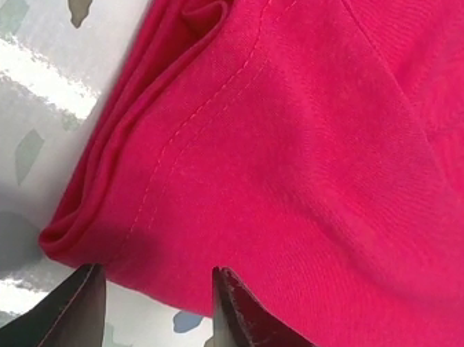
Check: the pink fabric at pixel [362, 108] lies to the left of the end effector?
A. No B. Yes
A.
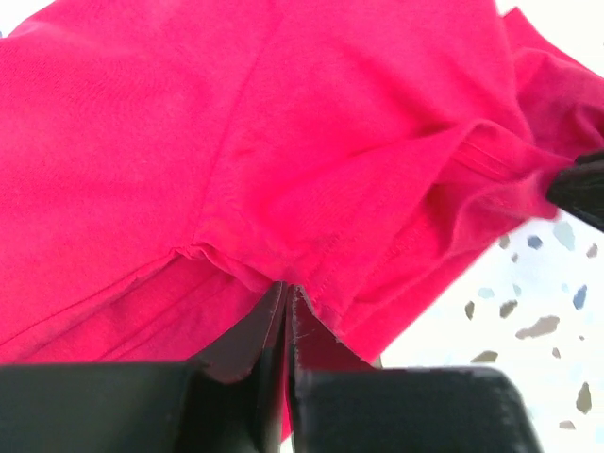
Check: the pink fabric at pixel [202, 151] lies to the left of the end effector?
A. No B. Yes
B.
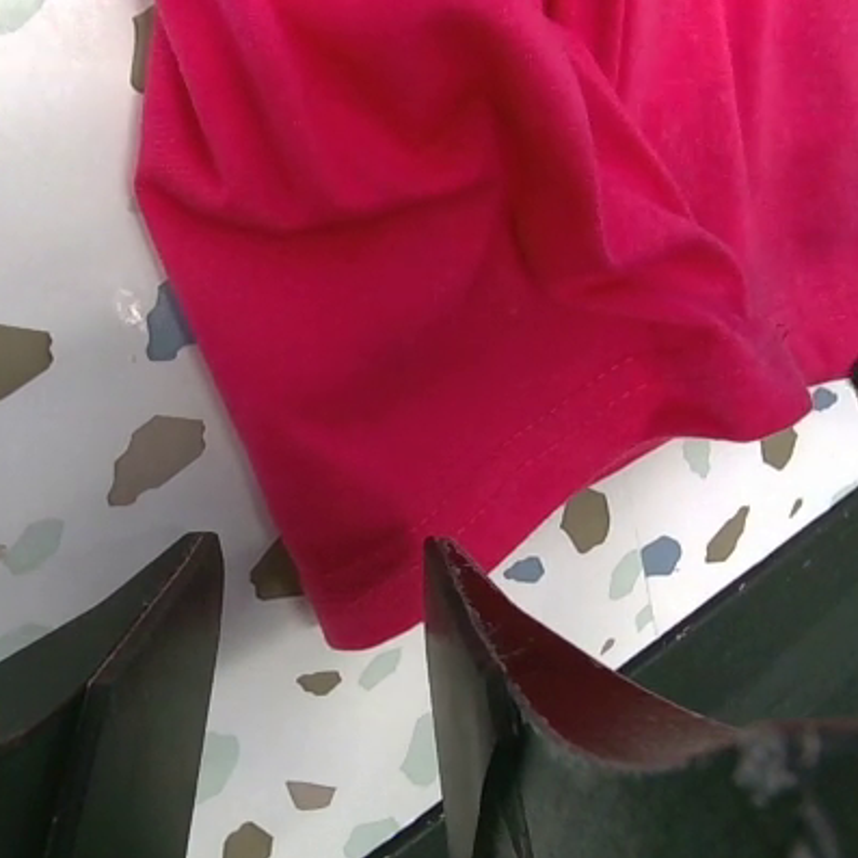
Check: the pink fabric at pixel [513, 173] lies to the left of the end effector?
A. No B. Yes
A.
